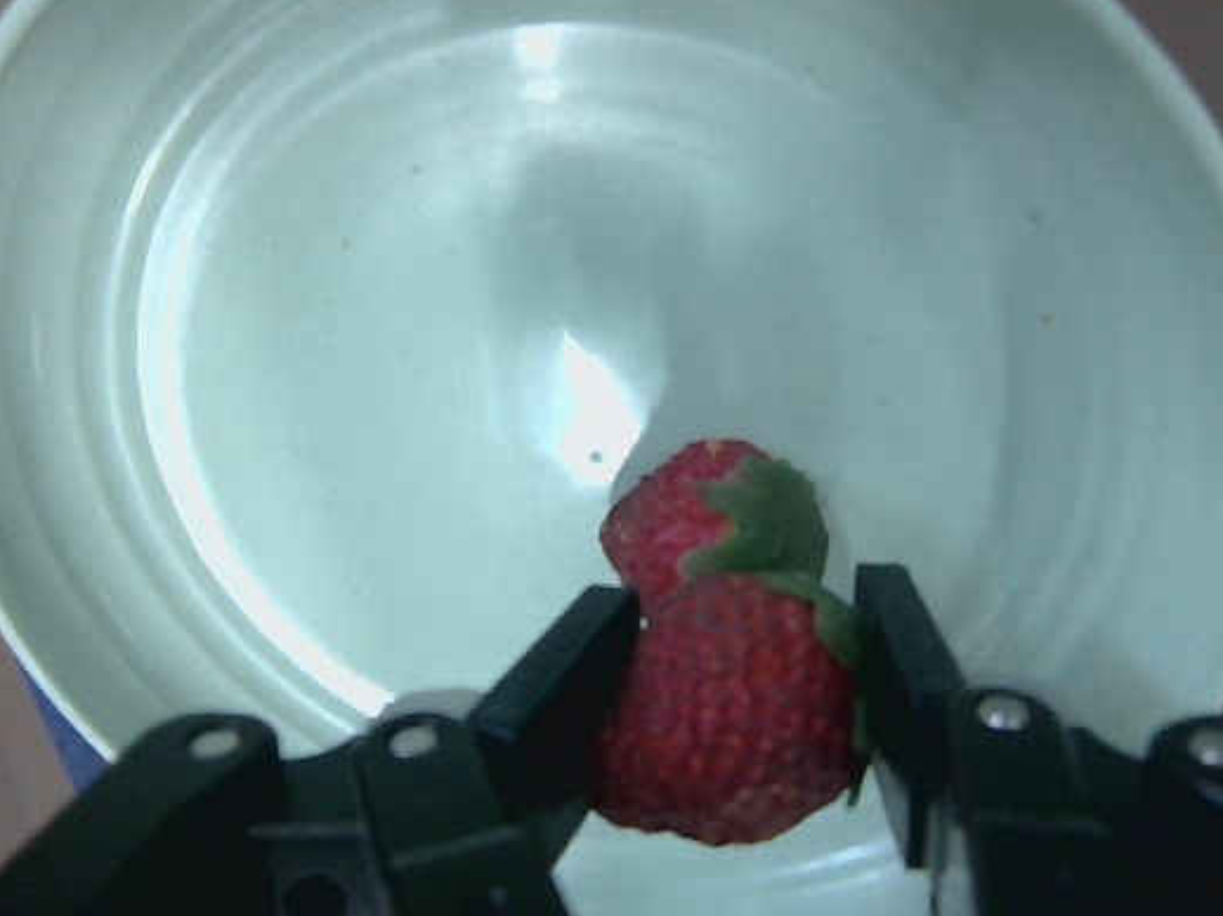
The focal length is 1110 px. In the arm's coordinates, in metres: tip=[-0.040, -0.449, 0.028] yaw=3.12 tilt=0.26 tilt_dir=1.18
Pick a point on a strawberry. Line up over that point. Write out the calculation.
Strawberry: at (721, 508)
Going straight down, the gripper lands at: (738, 632)
Gap right in the image ≈ -0.002 m
Gap up in the image ≈ 0.019 m
Image right, in the arm's axes = (cos(yaw), sin(yaw)) = (cos(3.12), sin(3.12)) = (-1.000, 0.022)
Image up, in the arm's axes = (-sin(yaw), cos(yaw)) = (-0.022, -1.000)
Move = gap right · image right + gap up · image up = -0.002 · (-1.000, 0.022) + 0.019 · (-0.022, -1.000) = (0.002, -0.019) m
Target = tip + move = (-0.040, -0.449) + (0.002, -0.019) = (-0.038, -0.468) m
Distance to move = √(0.002² + (-0.019)²) = 0.019 m
Already lined up (within 0.02 m)? 0.019 < 0.02, so yes
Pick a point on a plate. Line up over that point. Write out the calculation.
Plate: at (433, 166)
Going straight down, the gripper lands at: (738, 632)
Gap right in the image ≈ -0.045 m
Gap up in the image ≈ 0.063 m
Image right, in the arm's axes = (cos(yaw), sin(yaw)) = (cos(3.12), sin(3.12)) = (-1.000, 0.022)
Image up, in the arm's axes = (-sin(yaw), cos(yaw)) = (-0.022, -1.000)
Move = gap right · image right + gap up · image up = -0.045 · (-1.000, 0.022) + 0.063 · (-0.022, -1.000) = (0.044, -0.064) m
Target = tip + move = (-0.040, -0.449) + (0.044, -0.064) = (0.004, -0.513) m
Distance to move = √(0.044² + (-0.064)²) = 0.078 m
Already lined up (within 0.02 m)? 0.078 ≥ 0.02, so no
